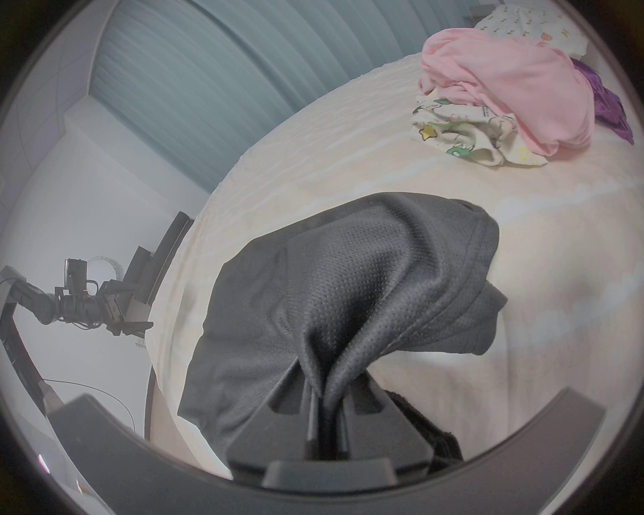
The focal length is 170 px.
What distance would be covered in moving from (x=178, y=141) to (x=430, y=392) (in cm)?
251.9

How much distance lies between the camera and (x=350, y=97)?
17.02 inches

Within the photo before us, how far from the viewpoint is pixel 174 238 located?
1765mm

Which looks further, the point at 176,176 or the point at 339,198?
the point at 176,176

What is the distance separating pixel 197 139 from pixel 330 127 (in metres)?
1.928

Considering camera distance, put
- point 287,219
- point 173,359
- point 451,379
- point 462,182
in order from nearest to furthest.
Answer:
1. point 451,379
2. point 462,182
3. point 287,219
4. point 173,359

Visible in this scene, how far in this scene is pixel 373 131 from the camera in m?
0.224

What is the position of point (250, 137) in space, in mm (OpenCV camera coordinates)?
(-670, -1130, 1362)

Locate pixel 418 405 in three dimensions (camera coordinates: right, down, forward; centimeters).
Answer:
(5.2, 7.9, 6.8)

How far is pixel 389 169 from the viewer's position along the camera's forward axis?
16.5cm

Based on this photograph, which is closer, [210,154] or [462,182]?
[462,182]

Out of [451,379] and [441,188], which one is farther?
[441,188]

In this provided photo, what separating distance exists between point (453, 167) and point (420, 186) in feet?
0.121

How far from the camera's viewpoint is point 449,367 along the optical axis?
0.227 ft

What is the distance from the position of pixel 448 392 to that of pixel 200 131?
7.291 feet

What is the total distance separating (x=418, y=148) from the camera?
0.509ft

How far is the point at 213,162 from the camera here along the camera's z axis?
5.352 ft

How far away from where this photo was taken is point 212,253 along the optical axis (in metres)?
0.366

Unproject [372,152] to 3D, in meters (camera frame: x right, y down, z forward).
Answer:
(0.065, -0.134, 0.198)

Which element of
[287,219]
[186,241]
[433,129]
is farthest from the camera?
[186,241]

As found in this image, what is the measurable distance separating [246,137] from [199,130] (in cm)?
54.8

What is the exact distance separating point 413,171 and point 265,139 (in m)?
1.088

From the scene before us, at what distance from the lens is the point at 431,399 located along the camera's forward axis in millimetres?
66
